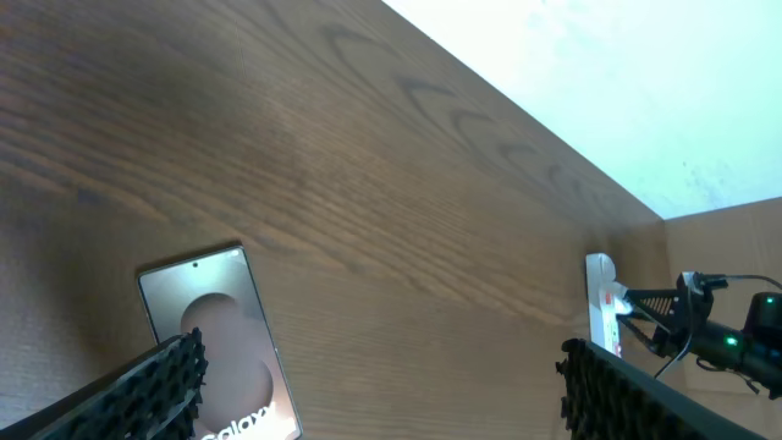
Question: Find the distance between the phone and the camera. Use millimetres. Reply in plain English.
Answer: Around 305mm.

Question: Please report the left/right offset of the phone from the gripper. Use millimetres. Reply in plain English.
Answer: About 150mm left, I think.

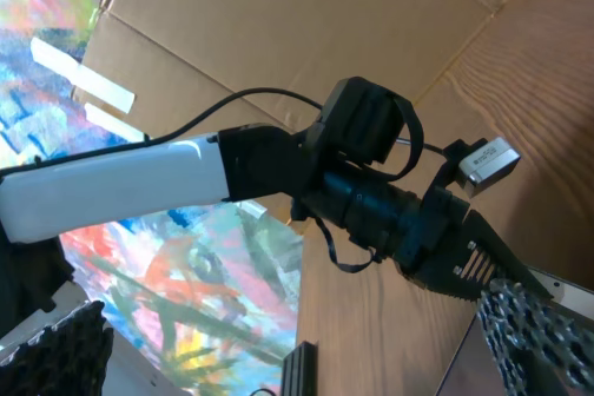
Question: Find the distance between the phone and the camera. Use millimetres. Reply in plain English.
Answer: Around 319mm.

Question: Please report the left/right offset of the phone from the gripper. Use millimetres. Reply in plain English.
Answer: About 162mm right, I think.

